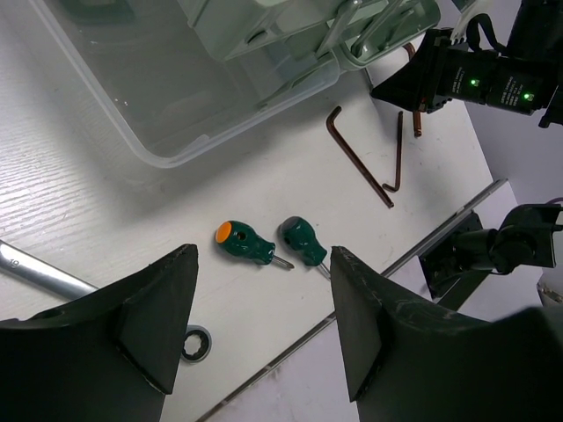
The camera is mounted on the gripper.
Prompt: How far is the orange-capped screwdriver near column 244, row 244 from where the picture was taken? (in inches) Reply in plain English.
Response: It's about 12.9 in away.

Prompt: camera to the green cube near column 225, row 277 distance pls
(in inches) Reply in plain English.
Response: I don't see a green cube.

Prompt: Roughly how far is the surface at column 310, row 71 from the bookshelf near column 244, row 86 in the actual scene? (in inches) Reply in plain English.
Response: I can't find the bookshelf in this picture.

